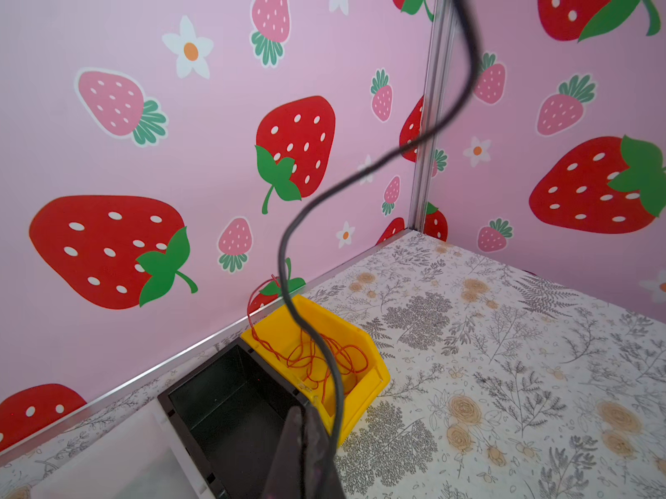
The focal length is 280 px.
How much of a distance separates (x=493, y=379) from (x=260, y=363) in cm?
33.8

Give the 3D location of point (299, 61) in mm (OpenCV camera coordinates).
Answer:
(-60, -290, 469)

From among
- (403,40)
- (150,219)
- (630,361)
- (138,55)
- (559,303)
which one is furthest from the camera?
(403,40)

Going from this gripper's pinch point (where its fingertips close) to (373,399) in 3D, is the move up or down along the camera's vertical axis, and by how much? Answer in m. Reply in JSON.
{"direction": "down", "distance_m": 0.129}

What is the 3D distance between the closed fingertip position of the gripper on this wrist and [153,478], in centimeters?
35.4

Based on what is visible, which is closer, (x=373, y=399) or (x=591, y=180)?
(x=373, y=399)

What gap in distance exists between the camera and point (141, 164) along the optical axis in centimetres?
35.9

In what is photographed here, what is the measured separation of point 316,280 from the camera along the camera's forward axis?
0.653 metres

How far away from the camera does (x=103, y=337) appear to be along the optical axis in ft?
1.271

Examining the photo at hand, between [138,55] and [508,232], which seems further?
[508,232]

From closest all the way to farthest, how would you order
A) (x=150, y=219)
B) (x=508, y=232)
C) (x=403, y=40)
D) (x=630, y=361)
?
(x=150, y=219), (x=630, y=361), (x=403, y=40), (x=508, y=232)

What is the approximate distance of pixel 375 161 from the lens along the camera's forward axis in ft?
2.233

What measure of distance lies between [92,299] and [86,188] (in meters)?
0.148

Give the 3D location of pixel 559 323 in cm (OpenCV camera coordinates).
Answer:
(38.5, 12.0, 51.9)

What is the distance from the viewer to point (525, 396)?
1.327 feet

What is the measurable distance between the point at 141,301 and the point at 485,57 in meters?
0.789

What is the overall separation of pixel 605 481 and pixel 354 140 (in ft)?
1.943

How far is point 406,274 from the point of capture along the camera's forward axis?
643mm

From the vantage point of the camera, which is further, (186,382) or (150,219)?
(150,219)

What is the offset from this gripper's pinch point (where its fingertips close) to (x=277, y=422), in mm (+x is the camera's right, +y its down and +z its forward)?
(-66, 164, 272)

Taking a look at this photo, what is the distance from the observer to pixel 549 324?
514 millimetres

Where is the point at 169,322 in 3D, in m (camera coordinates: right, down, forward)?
(-0.285, 0.118, 0.453)

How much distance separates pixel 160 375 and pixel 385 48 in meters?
0.708

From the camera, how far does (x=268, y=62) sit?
435mm

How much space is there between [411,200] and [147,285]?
0.694 m

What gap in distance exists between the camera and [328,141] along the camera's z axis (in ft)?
1.856

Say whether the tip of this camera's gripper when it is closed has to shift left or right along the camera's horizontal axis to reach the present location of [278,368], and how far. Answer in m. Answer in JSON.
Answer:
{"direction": "left", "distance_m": 0.060}
